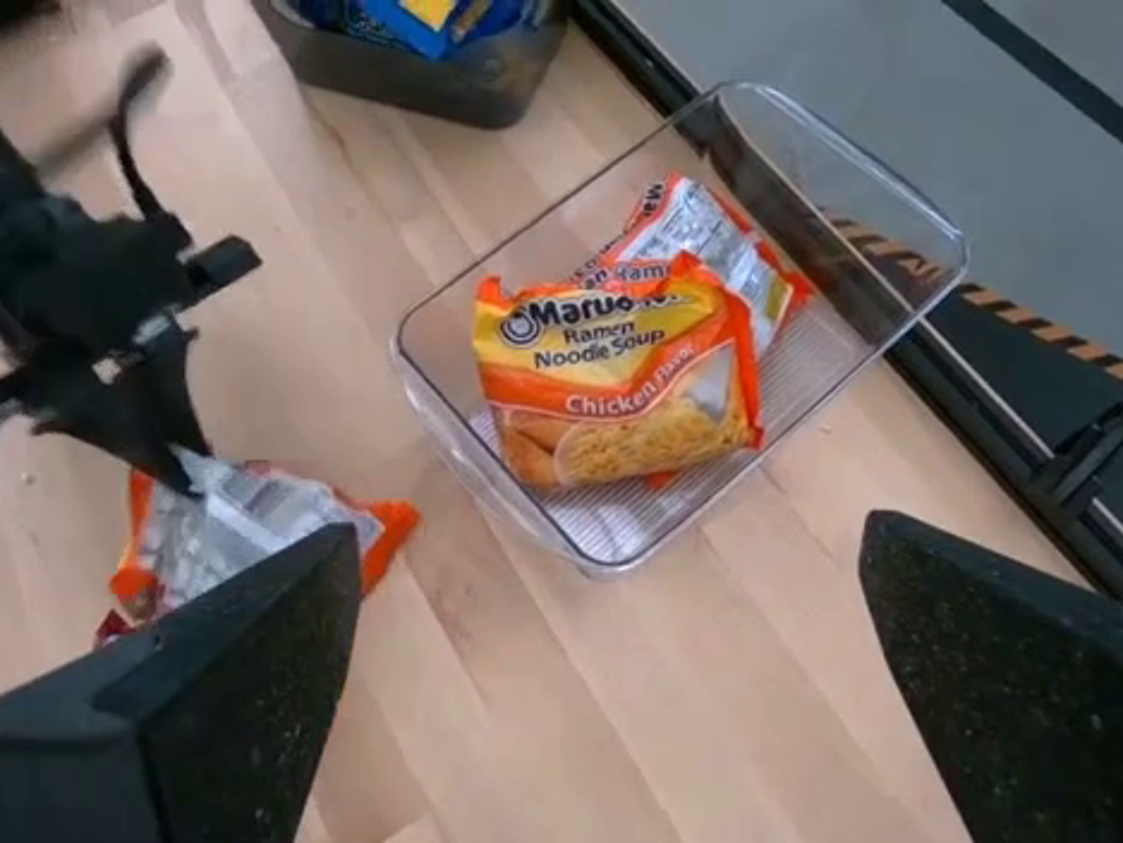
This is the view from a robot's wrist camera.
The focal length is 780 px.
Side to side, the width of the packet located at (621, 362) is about 13.1 cm.
